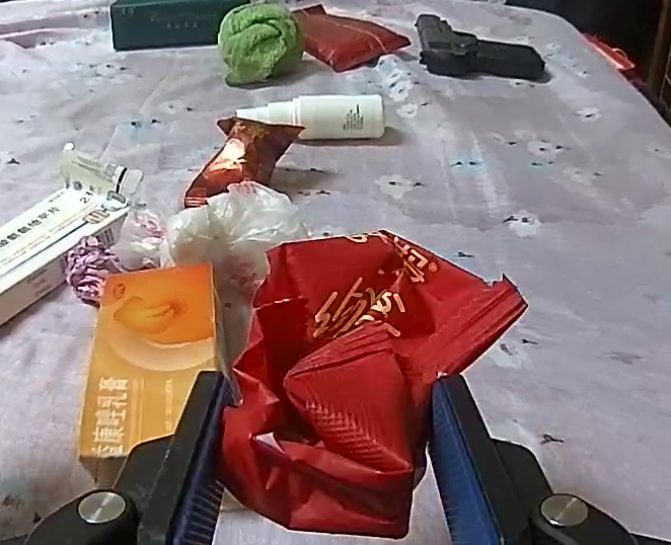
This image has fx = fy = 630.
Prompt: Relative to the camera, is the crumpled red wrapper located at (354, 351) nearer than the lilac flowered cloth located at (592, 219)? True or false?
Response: True.

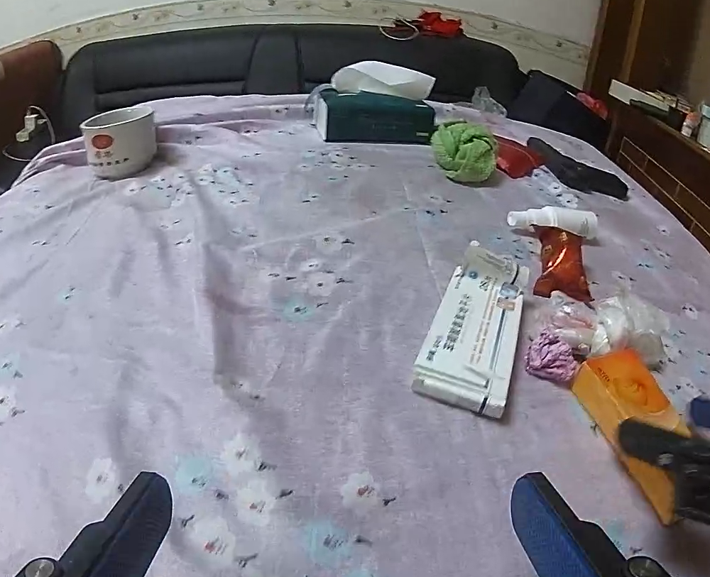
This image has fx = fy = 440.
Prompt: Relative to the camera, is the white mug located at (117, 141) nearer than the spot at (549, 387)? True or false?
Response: False.

